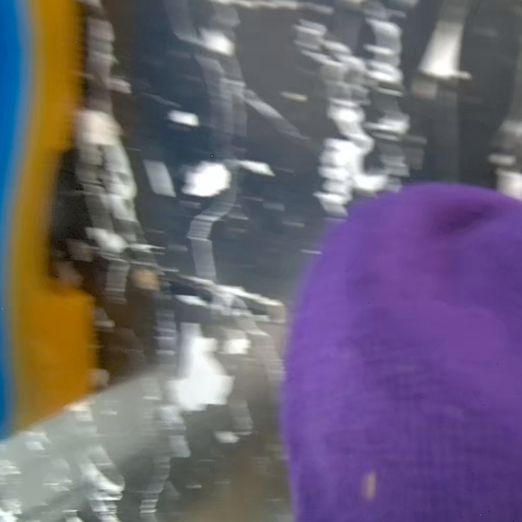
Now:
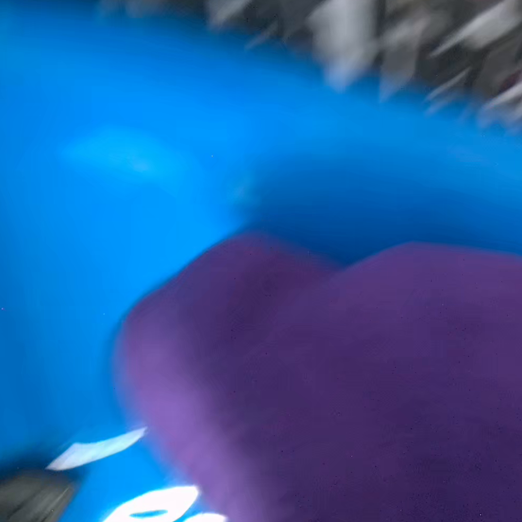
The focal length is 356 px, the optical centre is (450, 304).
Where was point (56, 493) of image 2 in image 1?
moved
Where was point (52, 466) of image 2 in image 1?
moved
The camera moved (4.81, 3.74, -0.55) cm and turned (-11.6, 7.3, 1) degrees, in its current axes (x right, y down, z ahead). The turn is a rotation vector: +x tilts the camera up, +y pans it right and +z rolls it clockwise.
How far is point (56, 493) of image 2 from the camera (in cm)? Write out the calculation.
Same point in image 1: it moved, so can't triangulate
Depth by eye ≈ 8.5 cm
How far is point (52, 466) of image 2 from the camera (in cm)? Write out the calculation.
Same point in image 1: it moved, so can't triangulate
Depth by eye ≈ 8.6 cm
